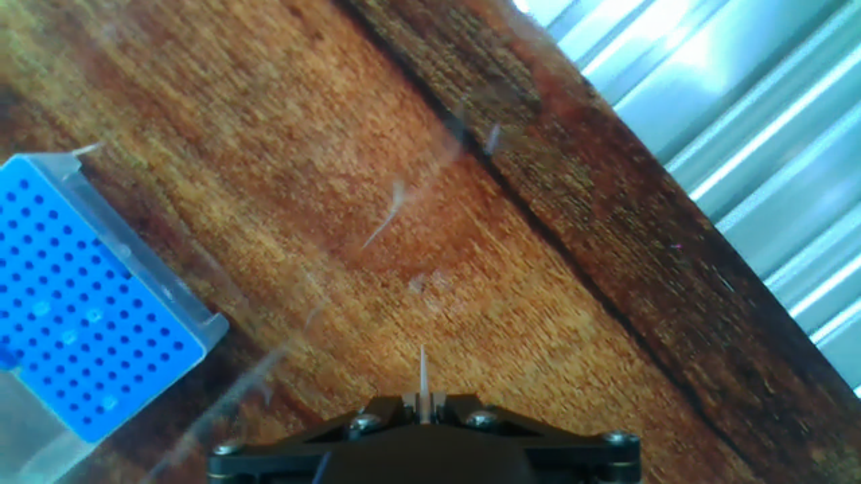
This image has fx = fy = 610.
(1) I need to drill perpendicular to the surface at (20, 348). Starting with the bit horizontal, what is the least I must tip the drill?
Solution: 86 deg.
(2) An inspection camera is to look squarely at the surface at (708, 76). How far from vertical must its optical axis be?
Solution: 0 deg.
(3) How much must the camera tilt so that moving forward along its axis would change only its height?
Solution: 15 deg.
